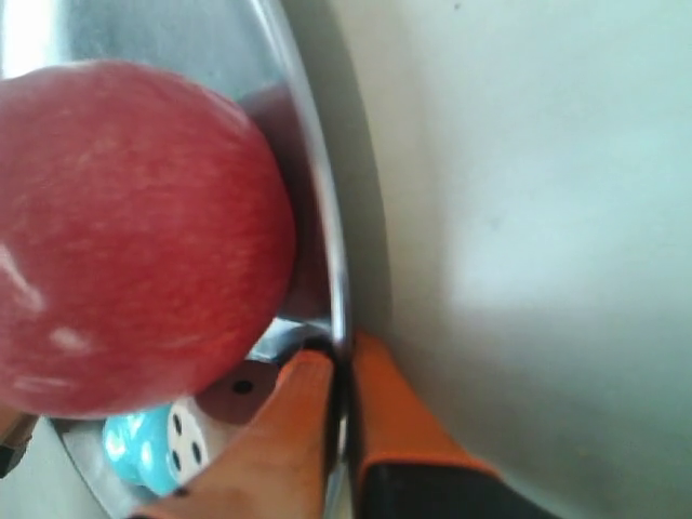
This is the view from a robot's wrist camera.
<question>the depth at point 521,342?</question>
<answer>~0.093 m</answer>
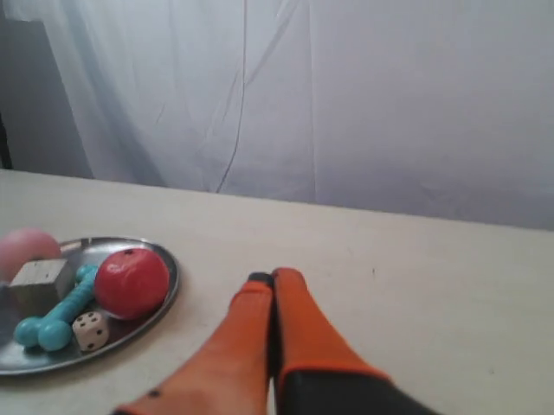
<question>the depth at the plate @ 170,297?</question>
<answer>~0.498 m</answer>
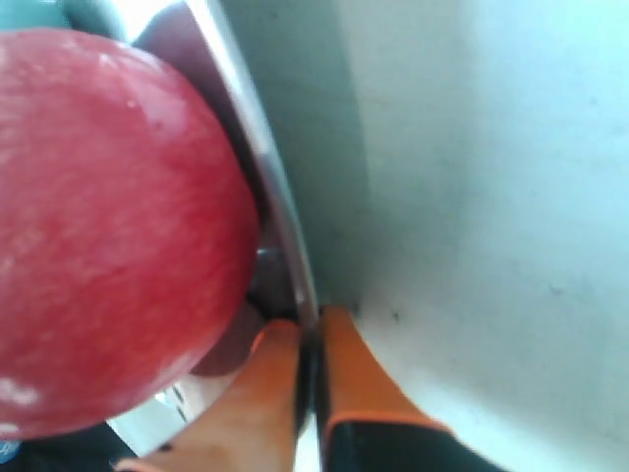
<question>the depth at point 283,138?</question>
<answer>~0.126 m</answer>
